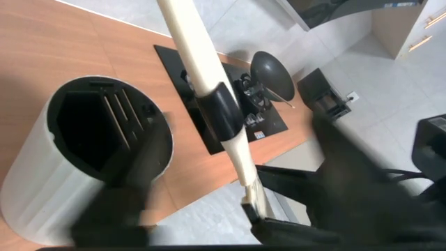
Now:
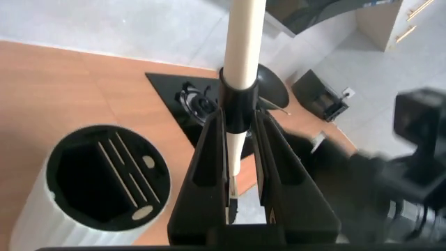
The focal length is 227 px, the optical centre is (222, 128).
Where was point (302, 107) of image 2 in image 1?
[304, 104]
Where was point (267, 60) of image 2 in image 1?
[277, 51]
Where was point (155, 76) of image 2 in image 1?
[165, 50]
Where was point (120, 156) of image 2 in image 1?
[124, 112]
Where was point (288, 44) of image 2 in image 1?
[300, 38]
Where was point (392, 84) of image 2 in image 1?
[398, 94]
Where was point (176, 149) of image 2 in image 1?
[177, 125]
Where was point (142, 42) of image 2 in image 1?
[155, 12]
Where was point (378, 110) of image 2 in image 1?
[380, 118]
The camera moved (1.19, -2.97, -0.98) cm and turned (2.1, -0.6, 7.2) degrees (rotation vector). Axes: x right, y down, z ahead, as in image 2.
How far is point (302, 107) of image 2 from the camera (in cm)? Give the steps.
Match in image 1: (304, 104)
Lens distortion: small
Without the rotation = (304, 104) rotated by (-2.1, 0.6, -7.2) degrees = (303, 102)
Parallax in y = 102 - 107 = -5 px, too small to triangulate
Depth by eye: about 160.5 cm
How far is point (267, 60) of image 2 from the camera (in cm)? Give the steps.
Match in image 1: (277, 51)
Lens distortion: small
Without the rotation = (277, 51) rotated by (-2.1, 0.6, -7.2) degrees = (269, 54)
Parallax in y = 54 - 60 = -6 px, too small to triangulate
Depth by eye: about 129.6 cm
